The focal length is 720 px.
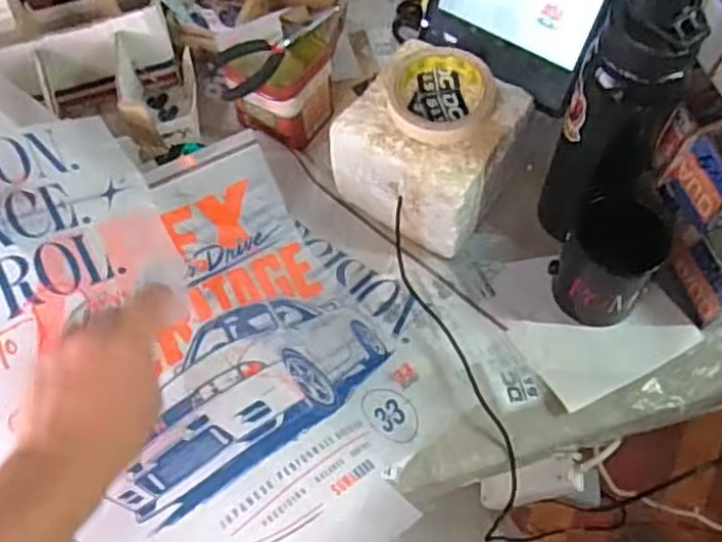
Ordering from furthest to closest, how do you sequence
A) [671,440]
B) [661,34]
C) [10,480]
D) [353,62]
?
[671,440]
[353,62]
[661,34]
[10,480]

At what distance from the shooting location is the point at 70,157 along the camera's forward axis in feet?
2.061

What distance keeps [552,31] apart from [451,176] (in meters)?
0.157

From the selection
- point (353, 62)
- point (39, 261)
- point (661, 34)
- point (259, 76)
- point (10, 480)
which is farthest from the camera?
point (353, 62)

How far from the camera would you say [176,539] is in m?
0.471

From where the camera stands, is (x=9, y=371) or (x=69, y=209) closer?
(x=9, y=371)

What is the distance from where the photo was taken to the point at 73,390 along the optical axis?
417 millimetres

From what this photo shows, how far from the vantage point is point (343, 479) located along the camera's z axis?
51.9 centimetres

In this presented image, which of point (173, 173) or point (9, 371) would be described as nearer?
point (9, 371)

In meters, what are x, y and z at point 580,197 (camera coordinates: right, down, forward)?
(0.184, -0.062, 0.605)

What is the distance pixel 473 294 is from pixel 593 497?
0.788 feet

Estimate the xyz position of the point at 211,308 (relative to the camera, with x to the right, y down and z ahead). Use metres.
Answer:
(-0.120, 0.031, 0.585)

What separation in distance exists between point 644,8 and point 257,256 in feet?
1.243

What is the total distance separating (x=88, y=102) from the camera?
78.6cm

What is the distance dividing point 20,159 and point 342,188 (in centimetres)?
28.6

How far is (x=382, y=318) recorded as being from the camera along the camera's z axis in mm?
675

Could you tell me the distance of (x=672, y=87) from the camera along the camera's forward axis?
53.4 centimetres

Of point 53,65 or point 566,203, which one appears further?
point 53,65

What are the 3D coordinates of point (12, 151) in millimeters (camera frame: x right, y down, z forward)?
(-288, -99, 607)

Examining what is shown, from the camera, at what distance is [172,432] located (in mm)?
502

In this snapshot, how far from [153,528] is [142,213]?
0.875 ft

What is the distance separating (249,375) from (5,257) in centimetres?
20.1

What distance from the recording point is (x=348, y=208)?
29.06 inches
